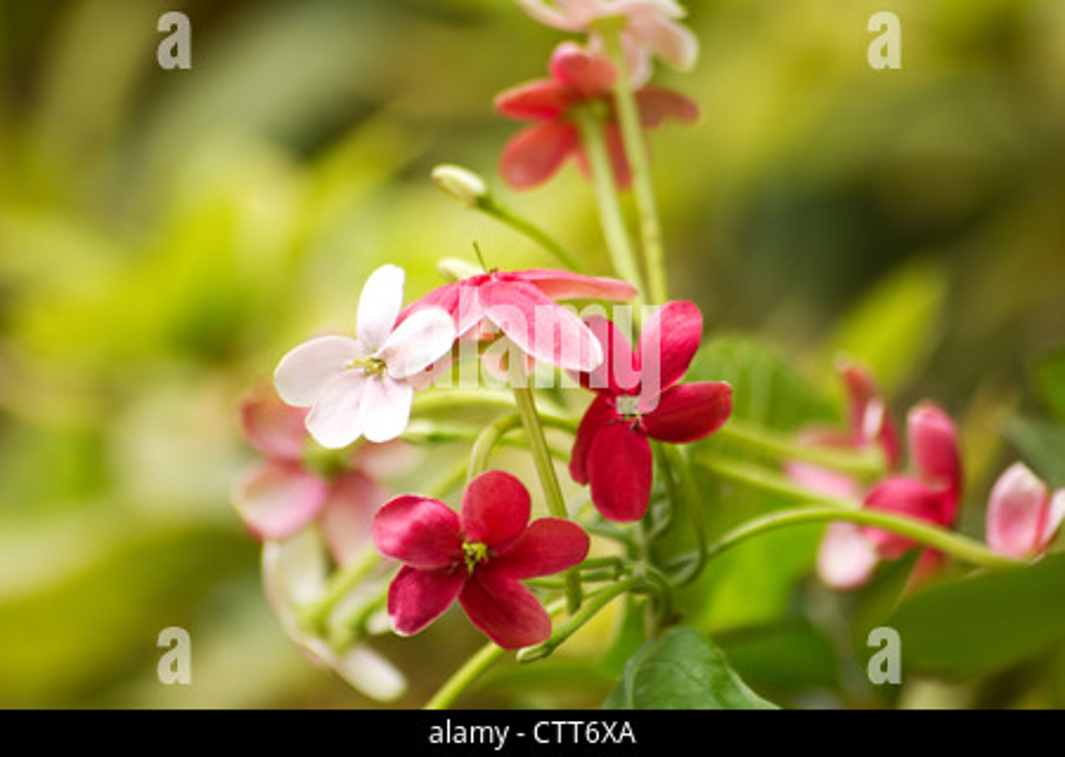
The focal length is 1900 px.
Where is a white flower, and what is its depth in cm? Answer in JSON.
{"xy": [365, 367], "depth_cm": 27.0}
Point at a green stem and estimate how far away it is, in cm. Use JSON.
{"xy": [637, 171], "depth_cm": 32.1}
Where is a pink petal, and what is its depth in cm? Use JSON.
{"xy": [573, 285], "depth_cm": 27.4}
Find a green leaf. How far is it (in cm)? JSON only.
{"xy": [682, 677], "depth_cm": 28.0}
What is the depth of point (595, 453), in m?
0.27
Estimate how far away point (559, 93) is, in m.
0.33
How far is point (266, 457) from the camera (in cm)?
34.9
